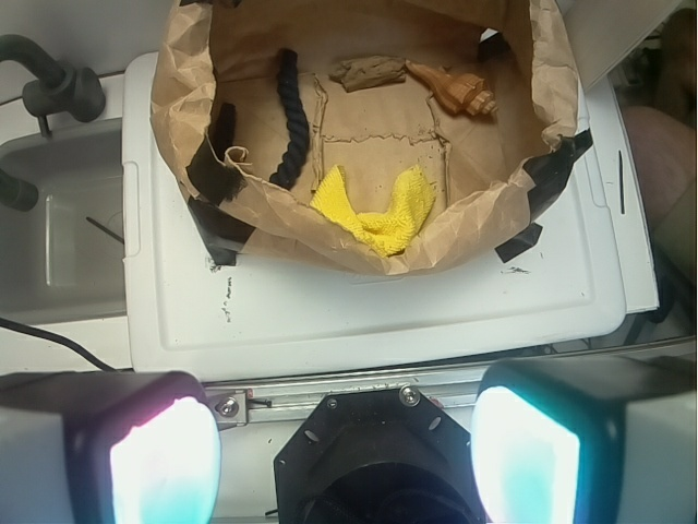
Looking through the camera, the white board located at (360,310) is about 29.2 centimeters away.
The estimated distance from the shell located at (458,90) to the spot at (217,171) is 21.4 centimeters.
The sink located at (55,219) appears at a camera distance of 35.6 centimeters.
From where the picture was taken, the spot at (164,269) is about 29.9 centimeters away.
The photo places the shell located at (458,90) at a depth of 28.1 centimeters.
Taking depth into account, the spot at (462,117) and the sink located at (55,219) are 41.0 centimeters apart.
